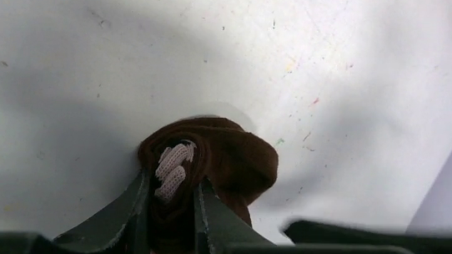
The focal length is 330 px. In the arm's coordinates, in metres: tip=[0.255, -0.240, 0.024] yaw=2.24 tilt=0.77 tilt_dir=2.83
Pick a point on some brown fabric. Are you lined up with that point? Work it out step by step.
Brown fabric: at (233, 158)
Spot straight below the gripper: (156, 163)
Gap right in the image ≈ 0.032 m
Gap up in the image ≈ 0.002 m
Image right, in the arm's axes = (cos(yaw), sin(yaw)) = (cos(2.24), sin(2.24)) = (-0.620, 0.784)
Image up, in the arm's axes = (-sin(yaw), cos(yaw)) = (-0.784, -0.620)
Move = gap right × image right + gap up × image up = 0.032 × (-0.620, 0.784) + 0.002 × (-0.784, -0.620) = (-0.021, 0.024) m
New position = tip + move = (0.255, -0.240) + (-0.021, 0.024) = (0.234, -0.216) m
Length of the move = √((-0.021)² + 0.024²) = 0.032 m
Lined up (within 0.02 m)? 0.032 ≥ 0.02, so no
